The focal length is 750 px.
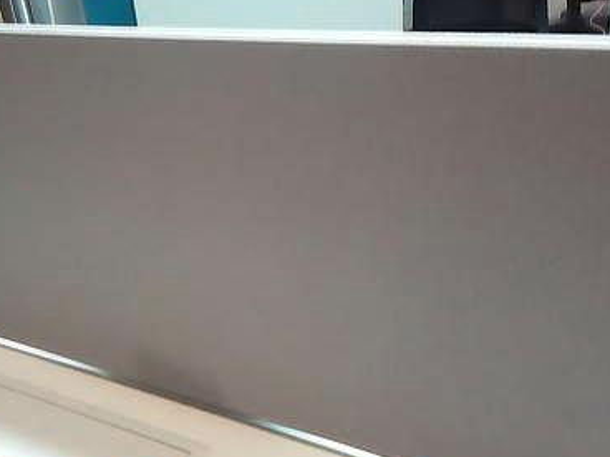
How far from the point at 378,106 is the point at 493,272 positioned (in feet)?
0.401

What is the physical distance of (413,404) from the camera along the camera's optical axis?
552 millimetres

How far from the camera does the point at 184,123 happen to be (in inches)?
20.31

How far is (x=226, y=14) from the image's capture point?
204.1 centimetres

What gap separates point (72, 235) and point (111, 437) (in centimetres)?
18.1

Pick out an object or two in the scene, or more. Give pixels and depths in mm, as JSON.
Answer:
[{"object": "partition", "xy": [267, 265], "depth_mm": 547}]

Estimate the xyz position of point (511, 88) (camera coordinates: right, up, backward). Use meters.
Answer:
(0.108, 0.074, -0.413)

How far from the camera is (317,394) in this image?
0.591m

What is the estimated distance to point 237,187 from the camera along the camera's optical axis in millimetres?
524

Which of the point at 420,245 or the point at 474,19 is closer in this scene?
the point at 420,245

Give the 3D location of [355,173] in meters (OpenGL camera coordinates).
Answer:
(0.031, 0.035, -0.477)

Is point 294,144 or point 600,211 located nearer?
point 600,211

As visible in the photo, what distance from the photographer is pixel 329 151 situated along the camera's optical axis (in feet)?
1.569

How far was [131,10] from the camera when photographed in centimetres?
129.4

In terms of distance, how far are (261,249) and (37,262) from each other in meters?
0.247

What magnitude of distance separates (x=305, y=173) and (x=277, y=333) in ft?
0.477

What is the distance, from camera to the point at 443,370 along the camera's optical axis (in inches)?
20.63

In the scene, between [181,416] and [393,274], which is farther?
[181,416]
